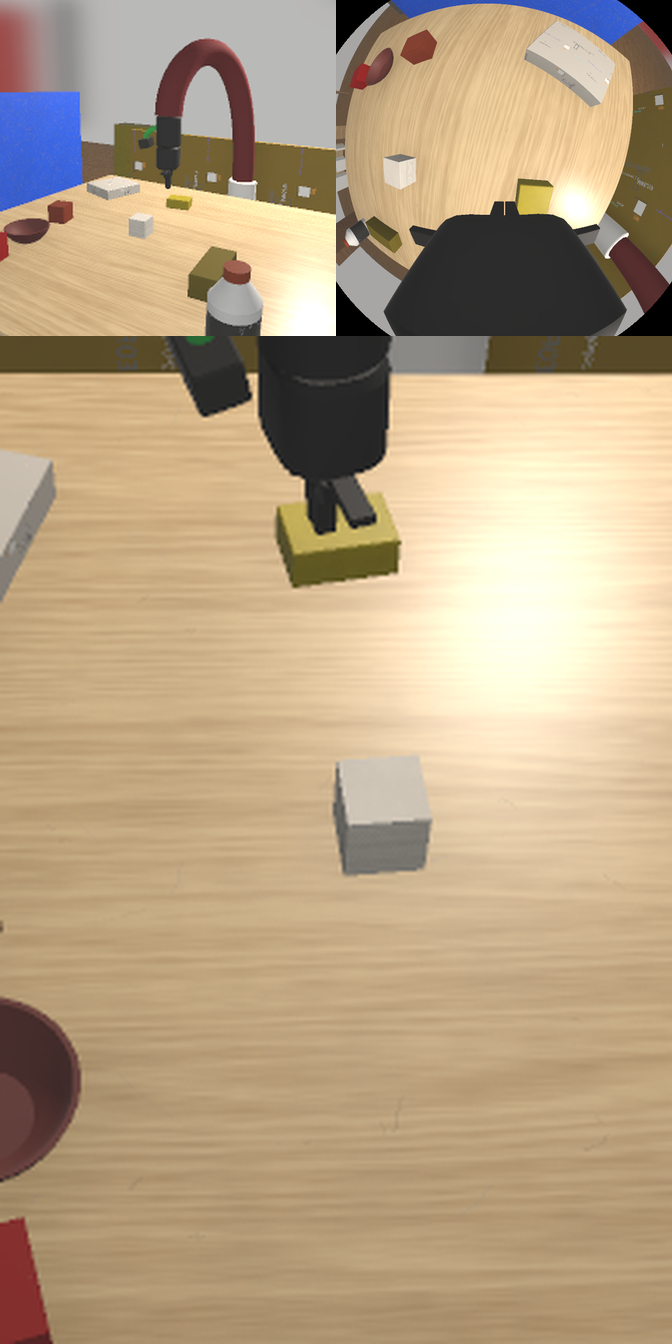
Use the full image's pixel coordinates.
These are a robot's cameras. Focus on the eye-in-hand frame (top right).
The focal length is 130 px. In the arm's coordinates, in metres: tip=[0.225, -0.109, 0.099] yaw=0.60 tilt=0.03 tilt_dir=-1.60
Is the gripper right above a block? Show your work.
Block: pixel (533, 196)
Where the gripper would land: (505, 183)
Gap right in the picture ≈ 0.034 m
Gap up in the picture ≈ -0.007 m
Picture right, in the arm's axes = (cos(yaw), sin(yaw)) = (cos(0.60), sin(0.60)) = (0.825, 0.565)
Picture up, in the arm's axes = (-sin(yaw), cos(yaw)) = (-0.565, 0.825)
Move = gap right × picture right + gap up × picture up = 0.034 × (0.825, 0.565) + (-0.007) × (-0.565, 0.825) = (0.032, 0.013) m
New position = tip + move = (0.225, -0.109) + (0.032, 0.013) = (0.257, -0.096) m
Distance to move = √(0.032² + 0.013²) = 0.035 m
Lined up (within 0.02 m)? 0.035 ≥ 0.02, so no
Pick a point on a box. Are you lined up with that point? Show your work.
Box: pixel (572, 62)
Where the gripper would land: (505, 183)
Gap right in the picture ≈ 0.089 m
Gap up in the picture ≈ 0.168 m
Picture right, in the arm's axes = (cos(yaw), sin(yaw)) = (cos(0.60), sin(0.60)) = (0.825, 0.565)
Picture up, in the arm's axes = (-sin(yaw), cos(yaw)) = (-0.565, 0.825)
Move = gap right × picture right + gap up × picture up = 0.089 × (0.825, 0.565) + 0.168 × (-0.565, 0.825) = (-0.021, 0.189) m
New position = tip + move = (0.225, -0.109) + (-0.021, 0.189) = (0.204, 0.080) m
Distance to move = √((-0.021)² + 0.189²) = 0.190 m
Lined up (within 0.02 m)? 0.190 ≥ 0.02, so no
